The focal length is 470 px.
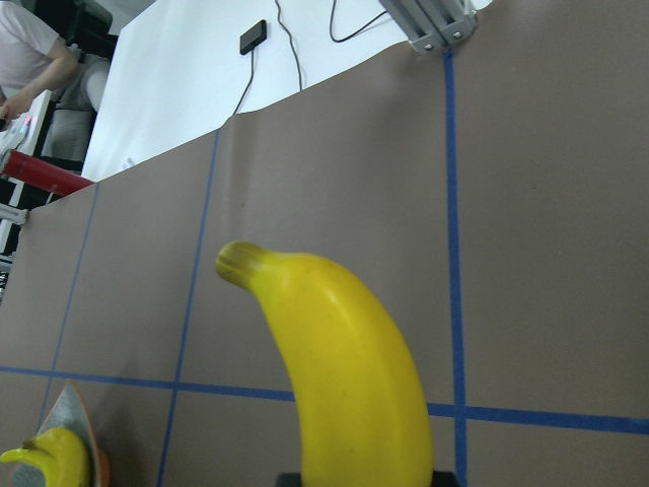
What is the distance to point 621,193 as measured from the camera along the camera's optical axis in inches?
14.92

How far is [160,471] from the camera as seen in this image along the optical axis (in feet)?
2.09

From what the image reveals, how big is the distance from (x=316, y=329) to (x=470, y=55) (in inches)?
19.01

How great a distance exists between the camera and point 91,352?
83.8 cm

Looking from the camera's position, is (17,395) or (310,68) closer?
(310,68)

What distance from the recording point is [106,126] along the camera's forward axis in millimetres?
1568

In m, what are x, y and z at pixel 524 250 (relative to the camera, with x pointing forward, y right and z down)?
(0.421, 0.180, 0.007)

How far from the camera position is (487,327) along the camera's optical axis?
42.5 centimetres

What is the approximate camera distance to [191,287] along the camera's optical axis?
719 mm

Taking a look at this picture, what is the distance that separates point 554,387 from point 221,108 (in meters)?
0.89

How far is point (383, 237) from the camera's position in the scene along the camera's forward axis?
544mm

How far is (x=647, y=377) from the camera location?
1.082 ft

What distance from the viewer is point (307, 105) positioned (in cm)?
70.9

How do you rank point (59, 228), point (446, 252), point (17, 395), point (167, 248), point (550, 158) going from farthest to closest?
point (59, 228) → point (17, 395) → point (167, 248) → point (446, 252) → point (550, 158)

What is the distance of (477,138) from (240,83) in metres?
0.67

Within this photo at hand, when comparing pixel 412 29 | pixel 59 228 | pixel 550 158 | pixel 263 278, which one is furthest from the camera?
pixel 59 228

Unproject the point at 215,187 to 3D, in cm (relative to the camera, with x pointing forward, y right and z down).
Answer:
(75.0, -17.5, -8.8)

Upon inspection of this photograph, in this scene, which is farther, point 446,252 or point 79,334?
point 79,334

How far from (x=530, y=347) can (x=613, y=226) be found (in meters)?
0.12

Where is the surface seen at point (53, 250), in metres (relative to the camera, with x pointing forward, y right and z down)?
(1.053, -0.612, 0.019)

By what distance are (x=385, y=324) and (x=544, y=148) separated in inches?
14.22

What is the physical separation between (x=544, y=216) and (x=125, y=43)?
176.5 cm

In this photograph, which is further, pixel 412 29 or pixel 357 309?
pixel 412 29
